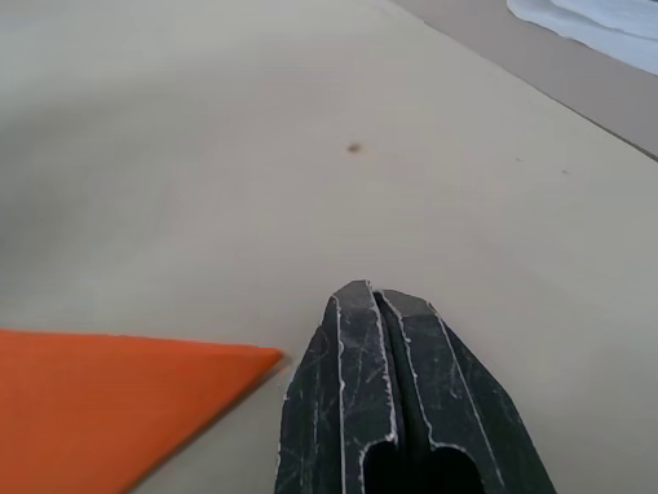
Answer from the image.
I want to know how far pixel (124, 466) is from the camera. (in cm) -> It's roughly 9 cm from the lens.
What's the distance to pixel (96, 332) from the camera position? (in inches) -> Roughly 4 in from the viewpoint.
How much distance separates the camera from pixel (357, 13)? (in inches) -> 7 in.
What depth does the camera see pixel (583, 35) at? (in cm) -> Roughly 17 cm.
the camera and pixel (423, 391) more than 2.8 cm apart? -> yes
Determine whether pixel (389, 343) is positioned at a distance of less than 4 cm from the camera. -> no
